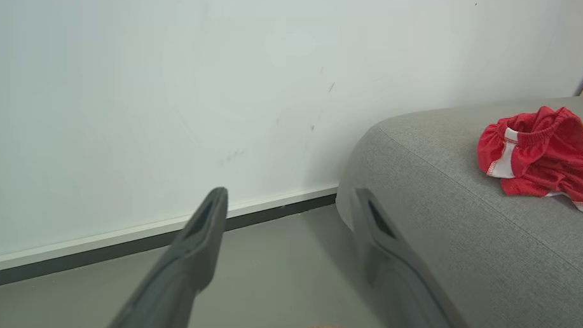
i need the depth for the spot at (493, 28)
(A) 0.480 m
(B) 0.795 m
Answer: (B) 0.795 m
i need the depth for the spot at (27, 225)
(A) 0.729 m
(B) 0.502 m
Answer: (B) 0.502 m
i need the depth for the spot at (180, 188)
(A) 2.694 m
(B) 0.291 m
(C) 0.612 m
(D) 1.284 m
Answer: (C) 0.612 m
i need the depth for the spot at (402, 82)
(A) 1.072 m
(B) 0.749 m
Answer: (B) 0.749 m
i need the depth for the spot at (304, 325)
(A) 0.553 m
(B) 0.353 m
(C) 0.867 m
Answer: (A) 0.553 m
